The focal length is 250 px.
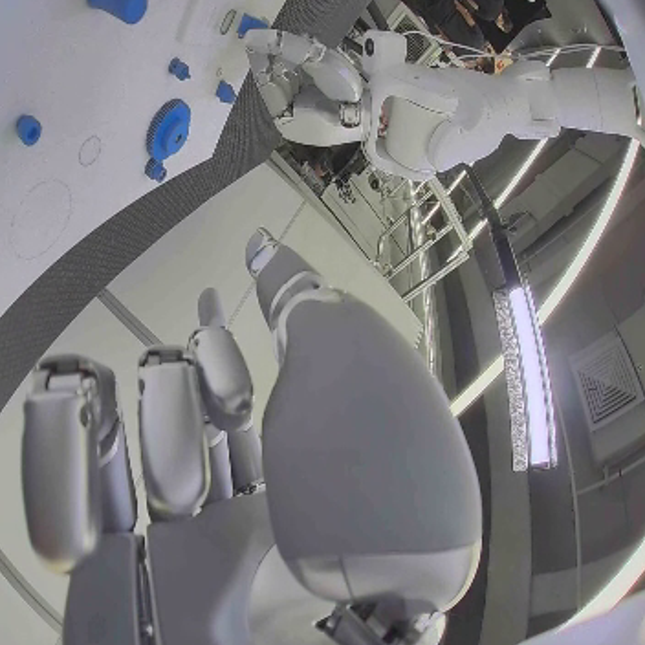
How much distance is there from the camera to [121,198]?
20.9 cm

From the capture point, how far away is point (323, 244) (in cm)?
132.1

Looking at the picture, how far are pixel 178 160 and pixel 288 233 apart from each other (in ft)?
3.37

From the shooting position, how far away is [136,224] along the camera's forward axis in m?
0.28

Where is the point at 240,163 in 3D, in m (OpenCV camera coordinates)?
(-0.192, -0.325, 0.555)

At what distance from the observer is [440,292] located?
10.296ft

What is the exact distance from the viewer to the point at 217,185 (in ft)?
1.66

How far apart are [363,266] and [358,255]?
2.38 inches

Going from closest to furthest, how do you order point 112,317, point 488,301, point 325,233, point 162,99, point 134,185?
1. point 162,99
2. point 134,185
3. point 112,317
4. point 325,233
5. point 488,301

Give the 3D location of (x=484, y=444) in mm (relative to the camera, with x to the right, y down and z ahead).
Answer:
(1488, 819, 1893)

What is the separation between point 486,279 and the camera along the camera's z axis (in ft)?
8.86

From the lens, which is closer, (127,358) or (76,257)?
(76,257)

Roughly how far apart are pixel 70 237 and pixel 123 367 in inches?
35.42

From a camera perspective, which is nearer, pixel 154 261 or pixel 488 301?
pixel 154 261

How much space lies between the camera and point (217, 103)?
274 mm

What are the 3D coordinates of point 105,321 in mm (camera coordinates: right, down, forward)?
(-895, -20, 766)

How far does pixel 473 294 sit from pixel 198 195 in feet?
10.40

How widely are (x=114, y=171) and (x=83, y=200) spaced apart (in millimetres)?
40

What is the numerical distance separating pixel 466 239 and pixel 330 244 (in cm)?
79.8

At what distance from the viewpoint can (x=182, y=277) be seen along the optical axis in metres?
1.02

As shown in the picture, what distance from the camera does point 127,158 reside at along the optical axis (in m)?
0.18

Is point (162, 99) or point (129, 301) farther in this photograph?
point (129, 301)

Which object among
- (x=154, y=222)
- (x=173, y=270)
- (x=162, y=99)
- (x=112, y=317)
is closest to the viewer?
(x=162, y=99)
